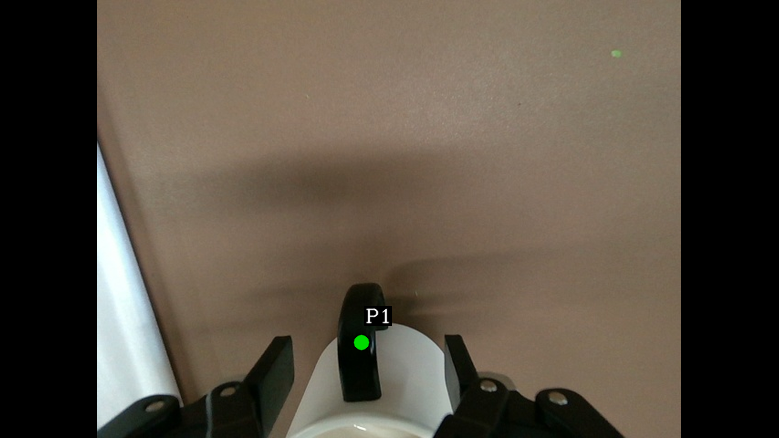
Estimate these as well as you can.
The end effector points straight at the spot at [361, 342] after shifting 0 centimeters left and 1 centimeter up.
